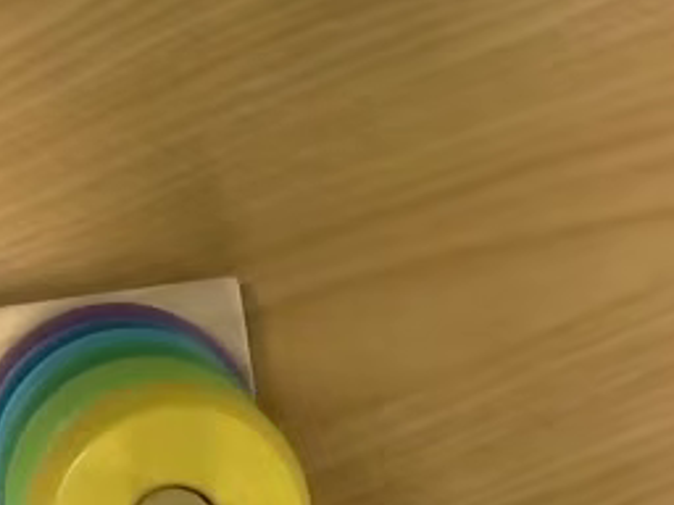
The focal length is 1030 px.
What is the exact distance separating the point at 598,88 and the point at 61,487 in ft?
0.818

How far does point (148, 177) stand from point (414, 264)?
0.088 metres

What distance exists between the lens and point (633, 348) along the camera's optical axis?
1.161 ft

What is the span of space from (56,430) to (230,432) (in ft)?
0.108

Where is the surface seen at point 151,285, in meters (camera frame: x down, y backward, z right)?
(0.010, -0.304, -0.055)

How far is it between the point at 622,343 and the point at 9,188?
204 millimetres

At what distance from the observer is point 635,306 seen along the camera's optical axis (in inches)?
13.98

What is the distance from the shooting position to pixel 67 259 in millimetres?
296

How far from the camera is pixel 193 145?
310 millimetres

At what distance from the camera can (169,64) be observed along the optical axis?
0.310 meters

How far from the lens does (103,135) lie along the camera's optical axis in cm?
30.2

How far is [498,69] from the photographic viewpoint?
34.4cm

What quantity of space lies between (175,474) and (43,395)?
4.8cm

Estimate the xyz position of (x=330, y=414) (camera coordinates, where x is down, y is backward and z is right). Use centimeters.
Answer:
(5.0, -31.9, -0.2)

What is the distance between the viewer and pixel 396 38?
0.333m

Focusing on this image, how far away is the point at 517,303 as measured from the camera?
341mm

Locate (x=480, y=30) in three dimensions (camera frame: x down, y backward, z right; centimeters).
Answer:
(-7.0, -34.3, 4.5)

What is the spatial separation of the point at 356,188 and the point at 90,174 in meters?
0.082
